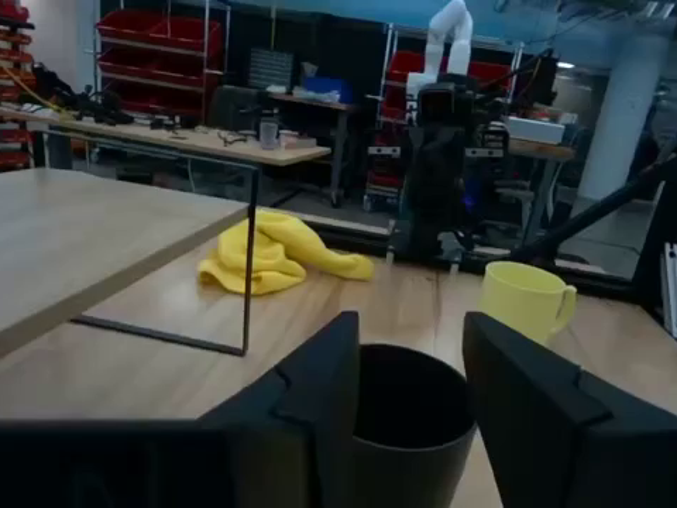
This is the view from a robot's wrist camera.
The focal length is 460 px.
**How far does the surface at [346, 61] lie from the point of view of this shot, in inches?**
Estimated at 179.1in.

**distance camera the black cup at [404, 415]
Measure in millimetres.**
The black cup at [404, 415] sits about 233mm away.

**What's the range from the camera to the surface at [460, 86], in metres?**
Depth: 0.576m.

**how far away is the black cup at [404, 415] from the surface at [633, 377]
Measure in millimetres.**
About 398mm, straight-line.

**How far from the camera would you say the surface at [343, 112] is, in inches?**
173.1in.

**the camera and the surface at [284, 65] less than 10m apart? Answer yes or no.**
yes

